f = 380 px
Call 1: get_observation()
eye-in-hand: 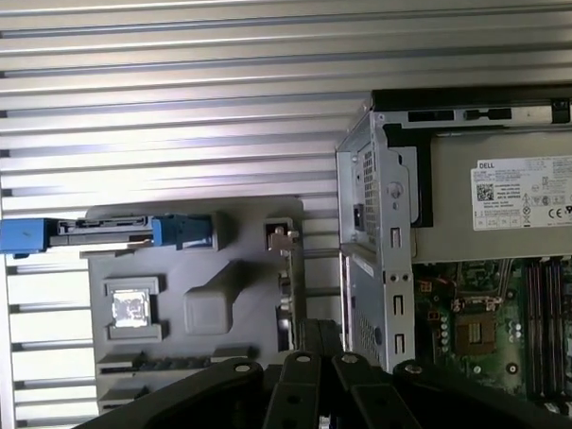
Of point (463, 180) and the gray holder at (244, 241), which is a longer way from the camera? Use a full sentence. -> Out of point (463, 180) and the gray holder at (244, 241), the one further from the camera is the gray holder at (244, 241).
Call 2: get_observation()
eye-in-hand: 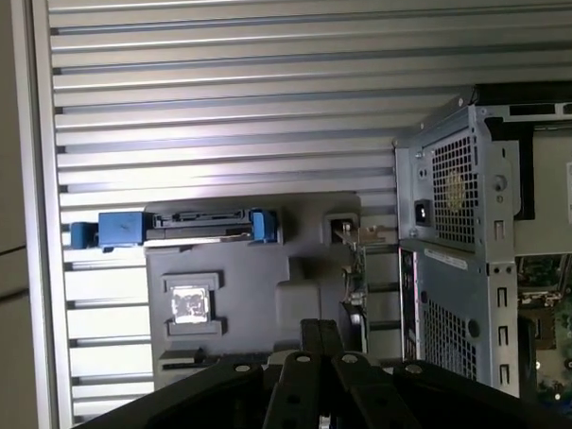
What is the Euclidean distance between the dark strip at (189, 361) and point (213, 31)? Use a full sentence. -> Going straight from the dark strip at (189, 361) to point (213, 31) covers 32.4 centimetres.
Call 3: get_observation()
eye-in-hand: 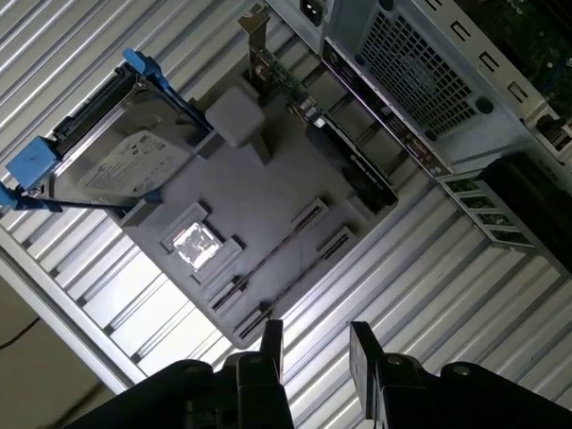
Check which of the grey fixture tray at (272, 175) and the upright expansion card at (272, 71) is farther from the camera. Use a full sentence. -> Between the grey fixture tray at (272, 175) and the upright expansion card at (272, 71), the one lying at greater depth is the grey fixture tray.
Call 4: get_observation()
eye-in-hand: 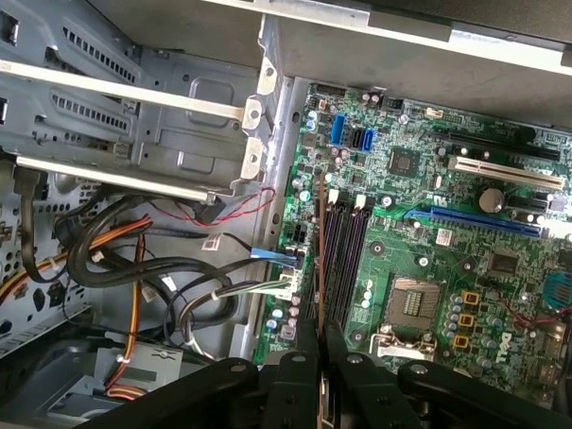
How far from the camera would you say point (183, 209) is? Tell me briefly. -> The distance from the camera to point (183, 209) is 29.9 centimetres.
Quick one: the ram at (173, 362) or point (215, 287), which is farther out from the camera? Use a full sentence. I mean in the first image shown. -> Of point (215, 287) and the ram at (173, 362), the more distant from the viewpoint is the ram at (173, 362).
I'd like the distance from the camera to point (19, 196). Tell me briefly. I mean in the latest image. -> Point (19, 196) has a depth from the camera of 21.6 centimetres.
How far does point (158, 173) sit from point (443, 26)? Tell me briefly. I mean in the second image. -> From point (443, 26) to point (158, 173) it is 32.3 centimetres.
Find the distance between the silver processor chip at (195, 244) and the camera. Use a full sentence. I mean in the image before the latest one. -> Looking through the camera, the silver processor chip at (195, 244) is about 35.1 centimetres away.
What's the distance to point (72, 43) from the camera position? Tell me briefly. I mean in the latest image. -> Point (72, 43) appears at a camera distance of 20.7 centimetres.
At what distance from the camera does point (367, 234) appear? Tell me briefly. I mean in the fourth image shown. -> The range from the camera to point (367, 234) is 30.0 centimetres.
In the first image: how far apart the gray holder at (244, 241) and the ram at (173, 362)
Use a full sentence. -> The estimated distance from the ram at (173, 362) to the gray holder at (244, 241) is 13.8 centimetres.
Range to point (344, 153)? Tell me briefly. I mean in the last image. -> Along the camera's viewing axis, point (344, 153) is 29.3 centimetres out.
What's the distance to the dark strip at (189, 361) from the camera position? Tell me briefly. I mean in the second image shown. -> The dark strip at (189, 361) sits 35.2 centimetres from the camera.
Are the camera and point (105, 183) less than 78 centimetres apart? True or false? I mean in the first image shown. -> True
